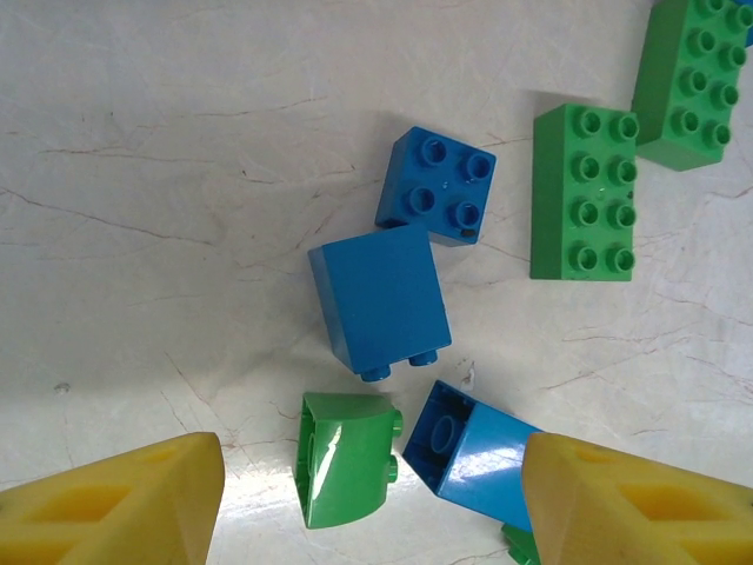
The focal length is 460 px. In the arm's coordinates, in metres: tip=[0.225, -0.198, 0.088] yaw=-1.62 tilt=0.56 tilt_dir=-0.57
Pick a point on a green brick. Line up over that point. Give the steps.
Green brick: pixel (346, 467)
Where the gripper would land: (326, 406)
Offset right in the picture ≈ 0.005 m
Offset up in the picture ≈ -0.018 m
Picture right, in the arm's axes = (cos(yaw), sin(yaw)) = (cos(-1.62), sin(-1.62)) = (-0.049, -0.999)
Picture up, in the arm's axes = (-sin(yaw), cos(yaw)) = (0.999, -0.049)
Move = offset right × picture right + offset up × picture up = 0.005 × (-0.049, -0.999) + (-0.018) × (0.999, -0.049) = (-0.018, -0.004) m
Goal = tip + move = (0.225, -0.198) + (-0.018, -0.004) = (0.207, -0.202) m
Length of the move = √((-0.018)² + (-0.004)²) = 0.018 m
Lined up to begin with (within 0.02 m)? 0.018 < 0.02, so yes
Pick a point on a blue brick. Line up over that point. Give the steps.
Blue brick: pixel (466, 446)
Where the gripper would land: (326, 406)
Offset right in the picture ≈ 0.043 m
Offset up in the picture ≈ -0.014 m
Picture right, in the arm's axes = (cos(yaw), sin(yaw)) = (cos(-1.62), sin(-1.62)) = (-0.049, -0.999)
Picture up, in the arm's axes = (-sin(yaw), cos(yaw)) = (0.999, -0.049)
Move = offset right × picture right + offset up × picture up = 0.043 × (-0.049, -0.999) + (-0.014) × (0.999, -0.049) = (-0.016, -0.042) m
Goal = tip + move = (0.225, -0.198) + (-0.016, -0.042) = (0.209, -0.240) m
Length of the move = √((-0.016)² + (-0.042)²) = 0.045 m
Lined up to begin with (within 0.02 m)? 0.045 ≥ 0.02, so no
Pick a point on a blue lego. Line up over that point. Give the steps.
Blue lego: pixel (438, 183)
Where the gripper would land: (326, 406)
Offset right in the picture ≈ 0.038 m
Offset up in the picture ≈ 0.070 m
Picture right, in the arm's axes = (cos(yaw), sin(yaw)) = (cos(-1.62), sin(-1.62)) = (-0.049, -0.999)
Picture up, in the arm's axes = (-sin(yaw), cos(yaw)) = (0.999, -0.049)
Move = offset right × picture right + offset up × picture up = 0.038 × (-0.049, -0.999) + 0.070 × (0.999, -0.049) = (0.068, -0.041) m
Goal = tip + move = (0.225, -0.198) + (0.068, -0.041) = (0.293, -0.239) m
Length of the move = √(0.068² + (-0.041)²) = 0.079 m
Lined up to begin with (within 0.02 m)? 0.079 ≥ 0.02, so no
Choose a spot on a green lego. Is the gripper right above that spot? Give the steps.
Green lego: pixel (584, 144)
Where the gripper would land: (326, 406)
Offset right in the picture ≈ 0.095 m
Offset up in the picture ≈ 0.087 m
Picture right, in the arm's axes = (cos(yaw), sin(yaw)) = (cos(-1.62), sin(-1.62)) = (-0.049, -0.999)
Picture up, in the arm's axes = (-sin(yaw), cos(yaw)) = (0.999, -0.049)
Move = offset right × picture right + offset up × picture up = 0.095 × (-0.049, -0.999) + 0.087 × (0.999, -0.049) = (0.082, -0.099) m
Goal = tip + move = (0.225, -0.198) + (0.082, -0.099) = (0.307, -0.297) m
Length of the move = √(0.082² + (-0.099)²) = 0.129 m
Lined up (within 0.02 m)? 0.129 ≥ 0.02, so no
